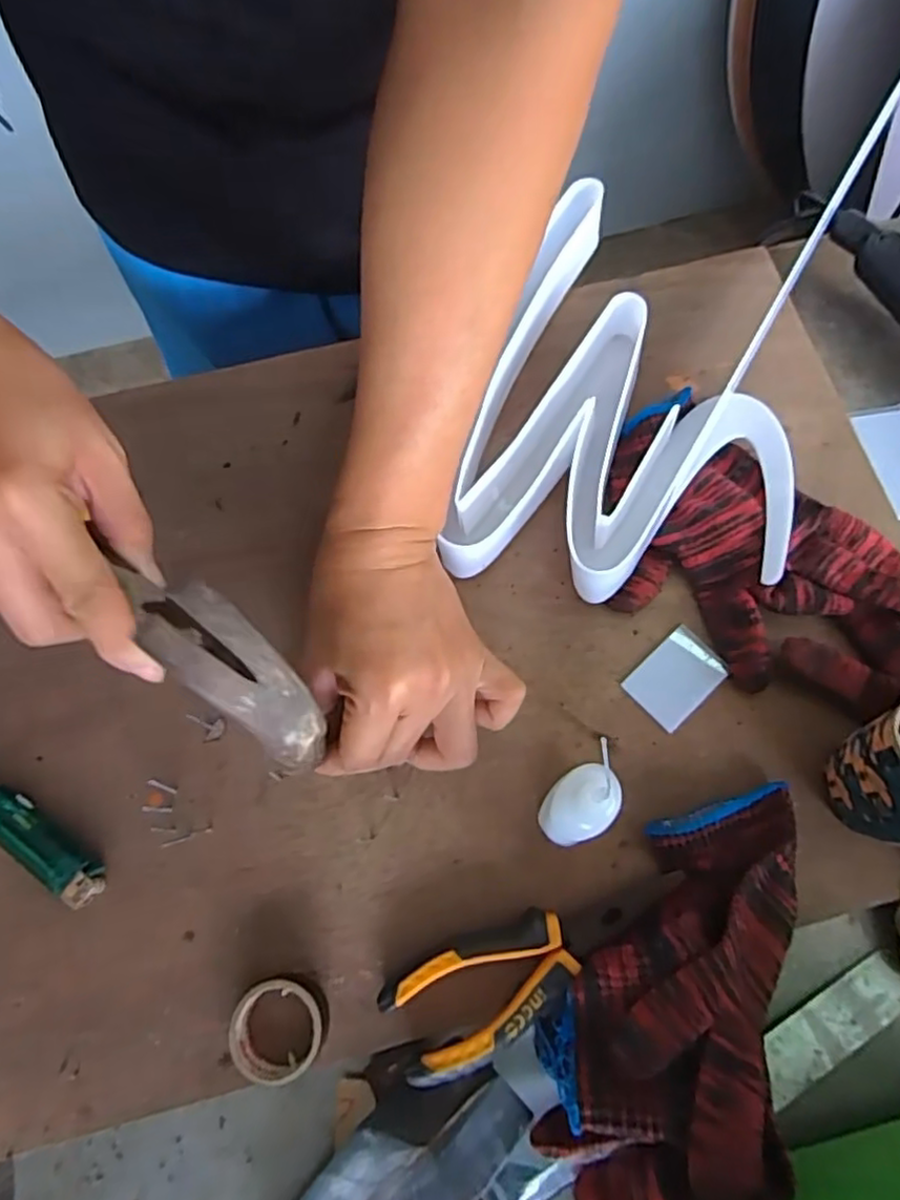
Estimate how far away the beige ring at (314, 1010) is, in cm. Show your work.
Edges: (276, 977), (276, 1087)
Physical size ≈ 5.4 cm
Size in pixels = 1087 − 977 = 110 px
Focal length ≈ 700 px
Depth = focal length × physical size / size in pixels = 700 × 5.4 / 110 = 34.4 cm
